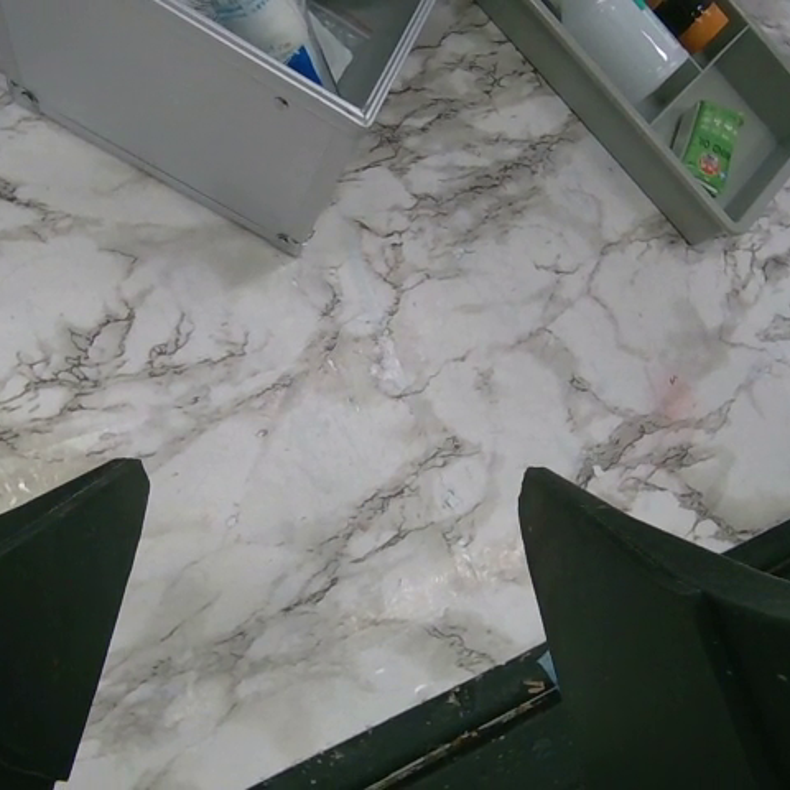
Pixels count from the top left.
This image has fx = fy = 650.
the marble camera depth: 33 cm
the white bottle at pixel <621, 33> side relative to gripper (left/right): Right
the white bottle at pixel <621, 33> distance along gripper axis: 33 cm
